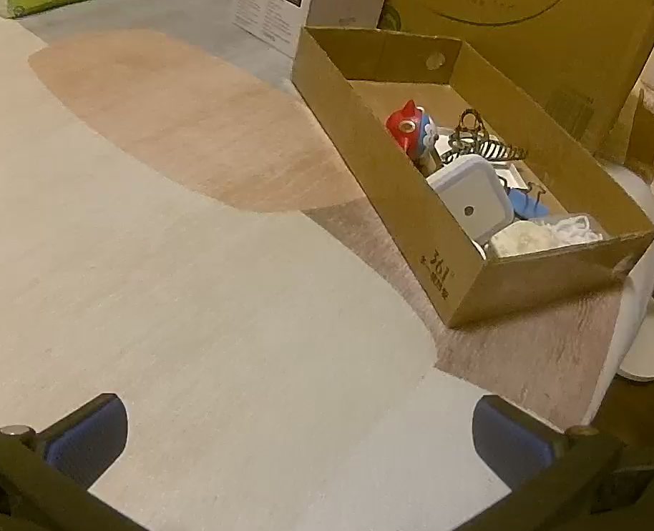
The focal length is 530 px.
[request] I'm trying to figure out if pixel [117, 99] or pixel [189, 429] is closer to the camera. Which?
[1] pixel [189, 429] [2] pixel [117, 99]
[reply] 1
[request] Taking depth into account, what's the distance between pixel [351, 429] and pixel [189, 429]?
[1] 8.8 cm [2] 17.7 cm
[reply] 1
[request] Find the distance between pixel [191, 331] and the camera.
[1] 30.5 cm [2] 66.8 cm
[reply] 1
